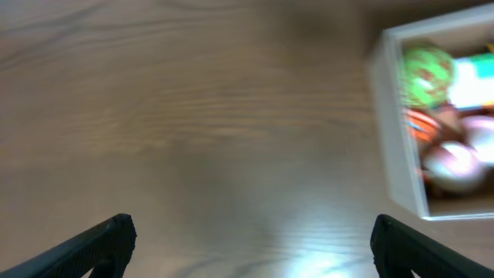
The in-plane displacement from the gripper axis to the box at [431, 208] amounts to 19 centimetres right and 11 centimetres down.
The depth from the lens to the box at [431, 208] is 26 centimetres.
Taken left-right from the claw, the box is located 19 centimetres right.
